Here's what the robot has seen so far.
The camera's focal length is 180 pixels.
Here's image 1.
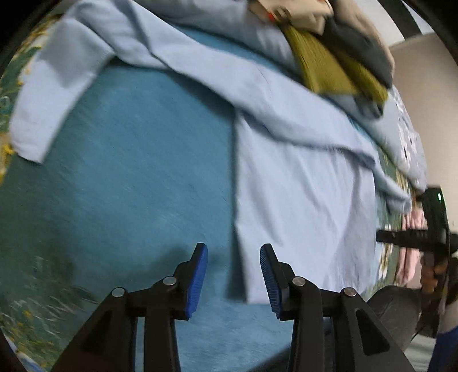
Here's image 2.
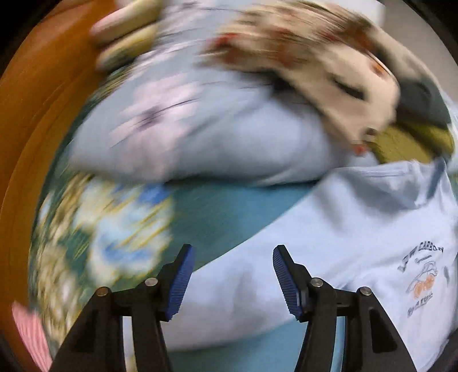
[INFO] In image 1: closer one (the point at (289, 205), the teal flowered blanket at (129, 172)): the teal flowered blanket at (129, 172)
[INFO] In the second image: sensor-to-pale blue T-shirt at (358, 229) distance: 7 in
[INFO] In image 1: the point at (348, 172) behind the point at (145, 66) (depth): 4 in
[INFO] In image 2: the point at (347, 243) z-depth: 7 in
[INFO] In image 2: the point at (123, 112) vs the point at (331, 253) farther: the point at (123, 112)
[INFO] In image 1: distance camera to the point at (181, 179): 6 in
